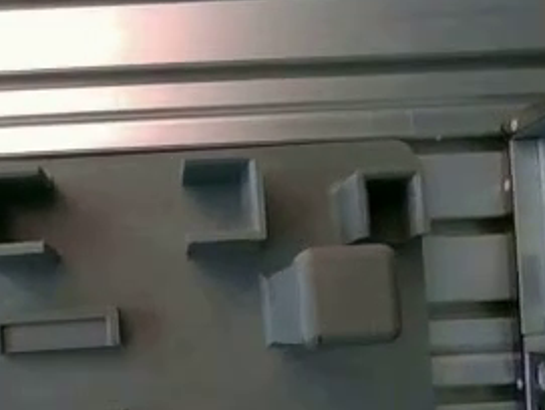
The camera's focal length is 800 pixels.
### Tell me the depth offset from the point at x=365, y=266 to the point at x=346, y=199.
Subtracting the depth of the point at x=365, y=266 from that of the point at x=346, y=199 gives 12.3 cm.

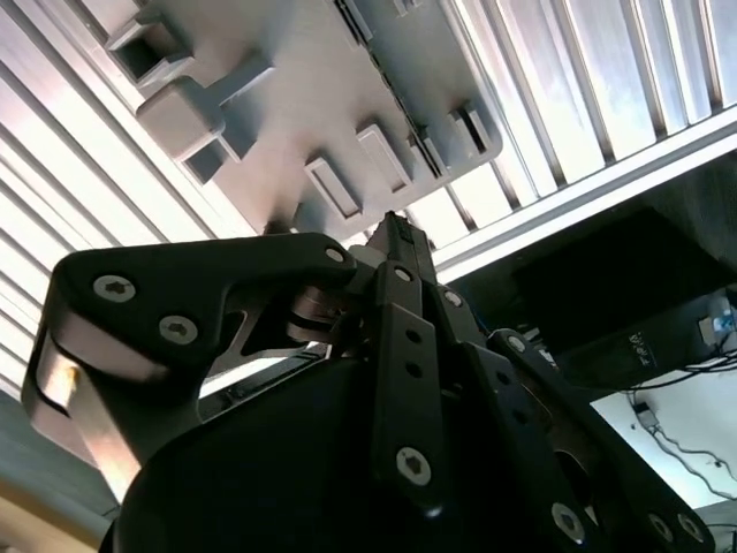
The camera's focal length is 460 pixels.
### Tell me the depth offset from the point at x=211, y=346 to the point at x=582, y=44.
Subtracting the depth of the point at x=211, y=346 from that of the point at x=582, y=44 gives 23.6 cm.

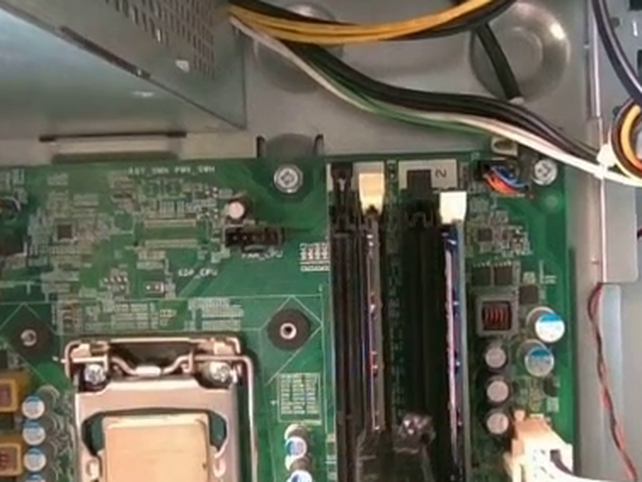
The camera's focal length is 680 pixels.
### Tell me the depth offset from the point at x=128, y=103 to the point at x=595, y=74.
Subtracting the depth of the point at x=128, y=103 from that of the point at x=595, y=74 gives 5.5 cm.

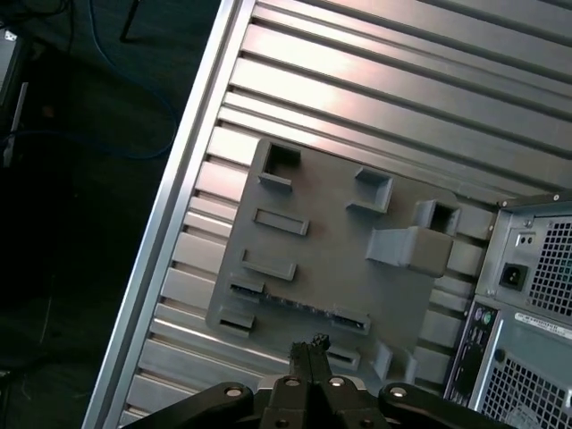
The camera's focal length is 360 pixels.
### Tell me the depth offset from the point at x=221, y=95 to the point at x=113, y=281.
Subtracting the depth of the point at x=221, y=95 from that of the point at x=113, y=281 gives 79.3 cm.

